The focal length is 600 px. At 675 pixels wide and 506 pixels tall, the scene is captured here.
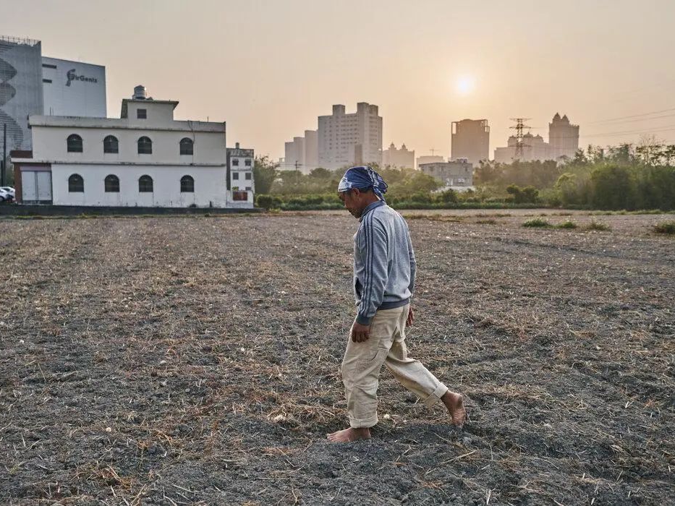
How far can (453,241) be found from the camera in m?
17.7

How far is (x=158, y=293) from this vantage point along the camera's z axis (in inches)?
348

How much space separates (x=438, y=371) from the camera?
16.8 feet

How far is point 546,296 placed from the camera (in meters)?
8.40

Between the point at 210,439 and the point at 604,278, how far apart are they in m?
8.02

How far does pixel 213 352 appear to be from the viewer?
5747 millimetres

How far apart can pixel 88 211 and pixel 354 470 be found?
36.7 m

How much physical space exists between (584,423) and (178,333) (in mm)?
4176

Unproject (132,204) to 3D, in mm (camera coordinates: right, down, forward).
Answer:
(-15719, -3690, 45879)

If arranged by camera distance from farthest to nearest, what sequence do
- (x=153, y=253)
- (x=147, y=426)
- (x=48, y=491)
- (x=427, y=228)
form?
(x=427, y=228), (x=153, y=253), (x=147, y=426), (x=48, y=491)

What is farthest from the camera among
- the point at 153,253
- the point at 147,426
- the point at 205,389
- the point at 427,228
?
the point at 427,228

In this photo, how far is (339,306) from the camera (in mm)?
7953

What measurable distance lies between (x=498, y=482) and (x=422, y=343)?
2.81m

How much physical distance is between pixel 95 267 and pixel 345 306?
6.19 meters

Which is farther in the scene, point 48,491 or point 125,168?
point 125,168

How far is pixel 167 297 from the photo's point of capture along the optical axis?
8526 mm

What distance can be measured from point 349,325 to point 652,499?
13.3 ft

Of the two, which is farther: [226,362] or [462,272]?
[462,272]

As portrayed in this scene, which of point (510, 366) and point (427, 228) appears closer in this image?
point (510, 366)

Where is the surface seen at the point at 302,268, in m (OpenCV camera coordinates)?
(-0.70, 0.31, 11.71)

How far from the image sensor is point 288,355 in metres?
5.65

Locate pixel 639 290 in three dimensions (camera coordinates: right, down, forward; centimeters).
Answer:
(438, 55, 863)

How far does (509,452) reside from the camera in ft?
11.8
